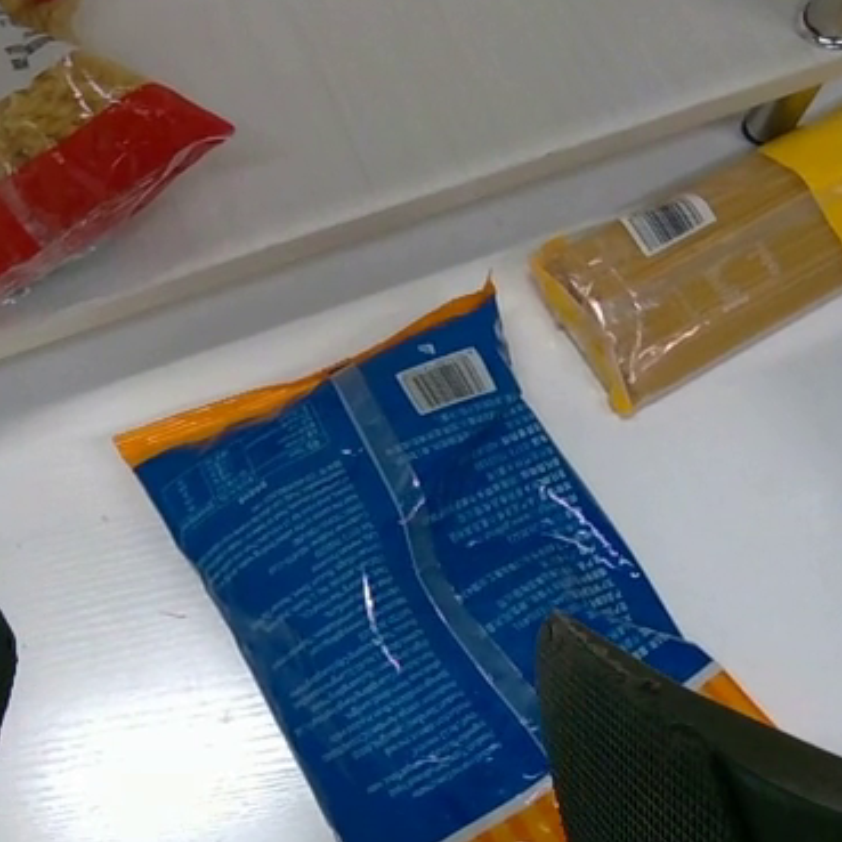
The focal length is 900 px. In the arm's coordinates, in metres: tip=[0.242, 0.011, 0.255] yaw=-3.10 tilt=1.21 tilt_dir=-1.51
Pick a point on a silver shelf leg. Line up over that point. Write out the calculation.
Silver shelf leg: at (838, 12)
Going straight down, the gripper lands at: (320, 739)
Offset right in the image ~ 0.228 m
Offset up in the image ~ 0.303 m
Image right, in the arm's axes = (cos(yaw), sin(yaw)) = (cos(-3.10), sin(-3.10)) = (-0.999, -0.042)
Image up, in the arm's axes = (-sin(yaw), cos(yaw)) = (0.042, -0.999)
Move = offset right * image right + offset up * image up = 0.228 * (-0.999, -0.042) + 0.303 * (0.042, -0.999) = (-0.215, -0.312) m
Goal = tip + move = (0.242, 0.011) + (-0.215, -0.312) = (0.027, -0.301) m
Length of the move = sqrt((-0.215)**2 + (-0.312)**2) = 0.379 m
Lined up to begin with (within 0.02 m)? 0.379 >= 0.02, so no
